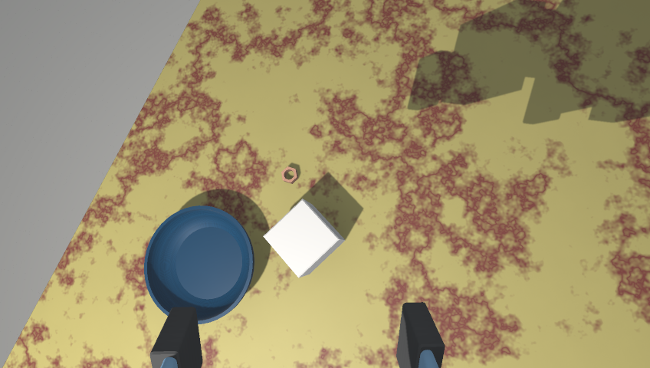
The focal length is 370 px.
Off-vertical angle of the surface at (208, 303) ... 55°
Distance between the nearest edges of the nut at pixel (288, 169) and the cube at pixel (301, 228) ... 3 cm
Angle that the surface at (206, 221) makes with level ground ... 38°
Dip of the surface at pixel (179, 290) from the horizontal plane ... 34°
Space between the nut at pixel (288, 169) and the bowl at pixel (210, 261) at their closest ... 5 cm
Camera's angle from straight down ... 13°
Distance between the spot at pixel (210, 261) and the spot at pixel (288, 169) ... 10 cm
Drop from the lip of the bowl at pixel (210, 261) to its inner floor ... 2 cm
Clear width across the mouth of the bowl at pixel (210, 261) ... 9 cm
